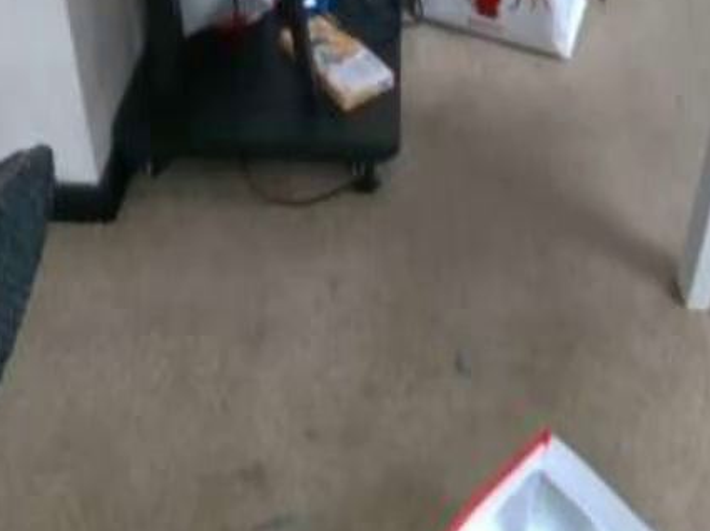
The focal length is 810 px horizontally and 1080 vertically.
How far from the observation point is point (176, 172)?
46.46 inches

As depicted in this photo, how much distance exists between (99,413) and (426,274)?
1.383 feet

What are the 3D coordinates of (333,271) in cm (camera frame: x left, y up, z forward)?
(2.9, -0.4, 106.3)

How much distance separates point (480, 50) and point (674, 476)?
69.0cm

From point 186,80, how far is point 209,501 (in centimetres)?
52.2

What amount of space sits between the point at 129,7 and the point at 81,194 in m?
0.227

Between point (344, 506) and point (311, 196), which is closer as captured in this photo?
point (344, 506)

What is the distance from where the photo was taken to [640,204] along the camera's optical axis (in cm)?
114.8

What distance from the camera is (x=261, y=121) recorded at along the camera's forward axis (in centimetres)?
114.2

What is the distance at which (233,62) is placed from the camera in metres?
1.224

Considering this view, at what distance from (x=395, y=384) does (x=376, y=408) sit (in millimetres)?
34

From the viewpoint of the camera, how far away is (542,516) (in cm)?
56.6

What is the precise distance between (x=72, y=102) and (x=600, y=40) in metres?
0.895

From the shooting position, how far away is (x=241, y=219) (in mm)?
1120

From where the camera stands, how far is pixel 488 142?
48.55 inches

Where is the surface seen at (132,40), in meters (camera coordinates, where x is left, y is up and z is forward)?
(0.334, 0.253, 1.188)

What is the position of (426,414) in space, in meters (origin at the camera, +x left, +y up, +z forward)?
(-0.079, -0.122, 0.926)

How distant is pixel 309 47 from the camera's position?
1112mm

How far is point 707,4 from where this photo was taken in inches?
59.01
